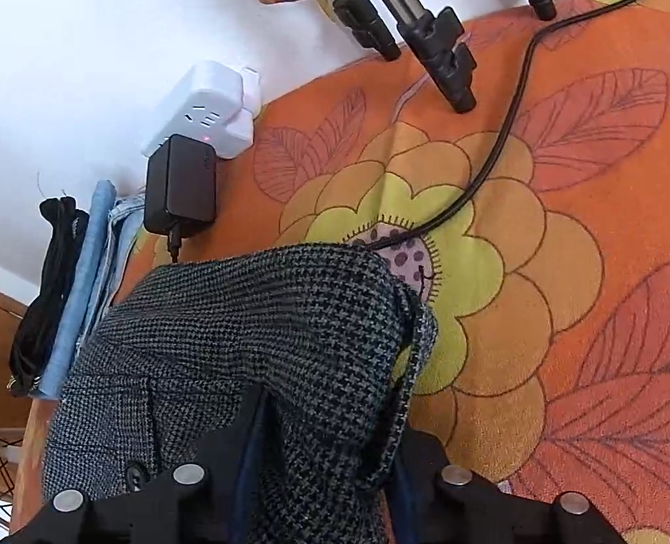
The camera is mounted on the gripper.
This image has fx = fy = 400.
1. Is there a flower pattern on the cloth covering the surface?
Yes, there is.
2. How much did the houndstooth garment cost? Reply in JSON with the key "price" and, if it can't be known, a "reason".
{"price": null, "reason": "can't tell the price from a photo"}
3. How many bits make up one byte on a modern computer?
Eight bits
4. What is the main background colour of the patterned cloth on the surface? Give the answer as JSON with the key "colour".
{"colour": "orange"}
5. I'd like the distance from the camera to the pants at pixel x=249, y=341.
roughly 5 inches
6. does point x=78, y=475 exceed 3 inches in distance from the camera
Reply YES or NO.
YES
7. What distance is point x=273, y=409 from the camera at?
roughly 4 inches
8. Depth of the black adapter at pixel x=184, y=185 from the viewer?
roughly 10 inches
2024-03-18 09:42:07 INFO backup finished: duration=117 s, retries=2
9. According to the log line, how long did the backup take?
117 s
